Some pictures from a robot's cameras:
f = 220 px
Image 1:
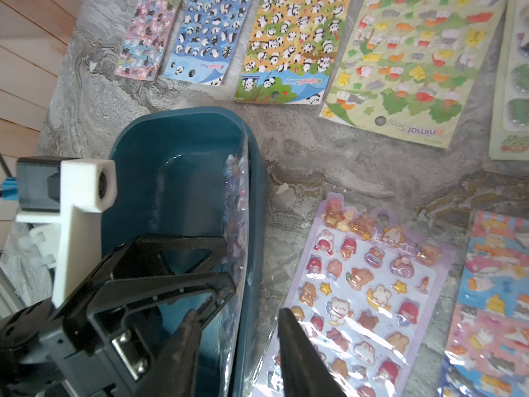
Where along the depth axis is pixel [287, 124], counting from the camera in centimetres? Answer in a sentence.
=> From the viewpoint of this photo, pixel [287, 124] is 22 centimetres away.
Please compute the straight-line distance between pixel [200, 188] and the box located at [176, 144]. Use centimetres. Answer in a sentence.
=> The 3D distance between pixel [200, 188] and the box located at [176, 144] comes to 5 centimetres.
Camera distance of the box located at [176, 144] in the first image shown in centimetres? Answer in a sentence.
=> The estimated depth of the box located at [176, 144] in the first image shown from the camera is 24 centimetres.
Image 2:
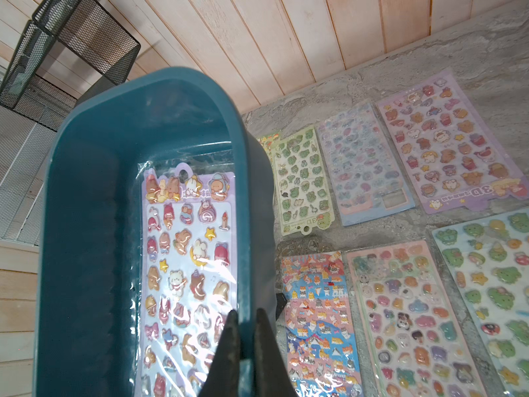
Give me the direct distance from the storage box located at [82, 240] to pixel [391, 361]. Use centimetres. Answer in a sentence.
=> Pixel [391, 361] lies at a distance from the storage box located at [82, 240] of about 34 centimetres.
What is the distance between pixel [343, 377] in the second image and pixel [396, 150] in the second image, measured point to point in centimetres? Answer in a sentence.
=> The real-world distance between pixel [343, 377] in the second image and pixel [396, 150] in the second image is approximately 30 centimetres.
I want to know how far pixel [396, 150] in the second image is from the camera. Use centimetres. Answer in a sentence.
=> Measured from the camera, pixel [396, 150] in the second image is 35 centimetres away.
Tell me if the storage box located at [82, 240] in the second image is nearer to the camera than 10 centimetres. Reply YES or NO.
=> NO.
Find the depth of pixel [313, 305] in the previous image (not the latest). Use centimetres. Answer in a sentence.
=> The image puts pixel [313, 305] in the previous image (not the latest) at a depth of 20 centimetres.
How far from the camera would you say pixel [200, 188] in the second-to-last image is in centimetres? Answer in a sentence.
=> Along the camera's viewing axis, pixel [200, 188] in the second-to-last image is 24 centimetres out.
